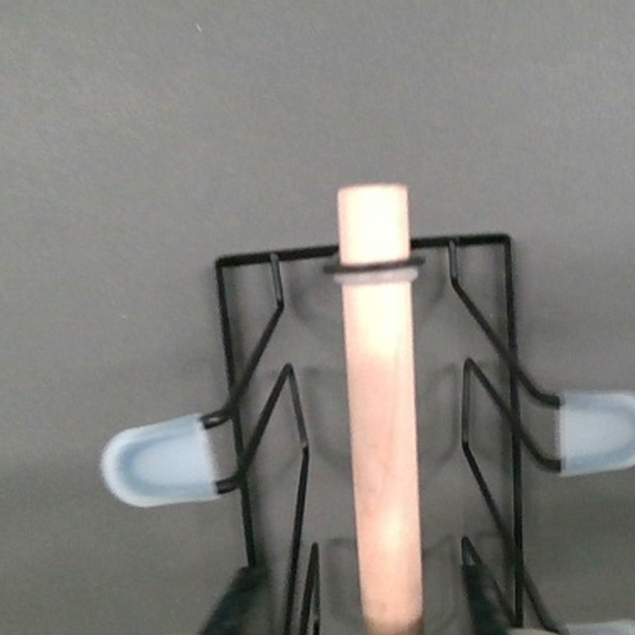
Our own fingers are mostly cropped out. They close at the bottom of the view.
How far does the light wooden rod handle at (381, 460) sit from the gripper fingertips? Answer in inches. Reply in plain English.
Straight-line range from the fingertips to the light wooden rod handle at (381, 460): 2.1 inches.

